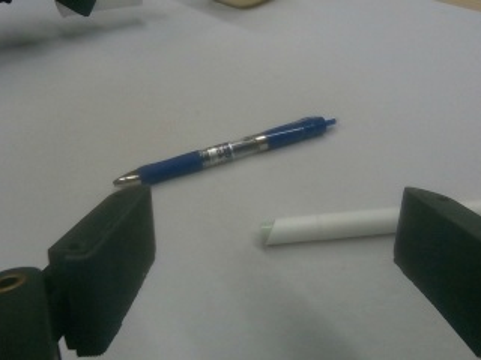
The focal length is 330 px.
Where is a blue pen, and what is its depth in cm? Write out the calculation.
Position in the image: (307, 128)
Edges: (114, 185), (334, 120)
Span in pixels = sqrt((334 - 114)**2 + (185 - 120)**2) = 229 px
True span ~ 14.8 cm
Depth = focal length * true span / span in pixels = 330 * 14.8 / 229 = 21.3 cm
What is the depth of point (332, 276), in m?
0.154
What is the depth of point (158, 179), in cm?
19.9
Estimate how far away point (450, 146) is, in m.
0.209
